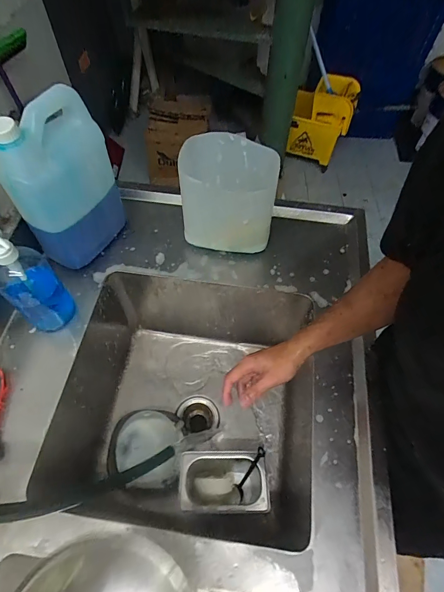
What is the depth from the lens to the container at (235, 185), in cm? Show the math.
Edge pixels: (230, 132), (230, 252)
True size across the line of sight ~ 25.1 cm
Apparent size = 252 - 132 = 120 px
Focal length ~ 350 px
Depth = focal length * true size / apparent size = 350 * 25.1 / 120 = 73.2 cm
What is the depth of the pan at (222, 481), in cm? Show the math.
Edge pixels: (178, 481), (267, 481)
True size across the line of sight ~ 19.3 cm
Apparent size = 267 - 178 = 89 px
Depth = focal length * true size / apparent size = 350 * 19.3 / 89 = 75.9 cm
